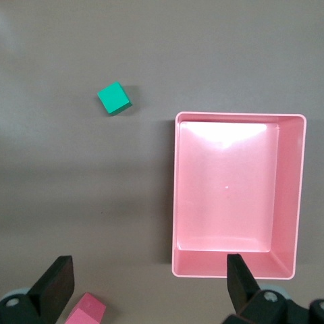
<question>Is the pink bin at <292, 196> inside 0.7 m of the manipulator's finger tips? Yes or no?</question>
<answer>Yes</answer>
